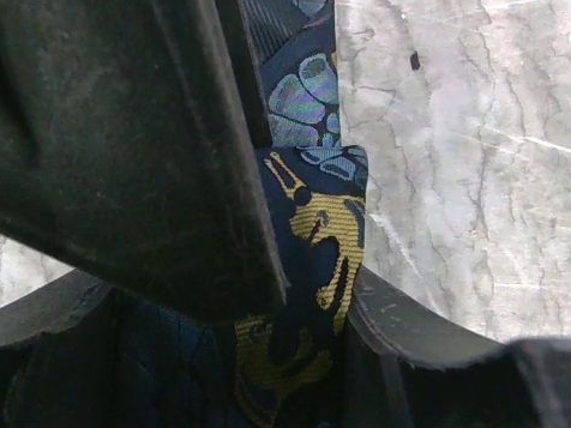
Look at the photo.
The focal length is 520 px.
### Quick one: fingertip distance to the fabric located at column 229, row 387?
(A) 28 millimeters
(B) 54 millimeters
(C) 14 millimeters
B

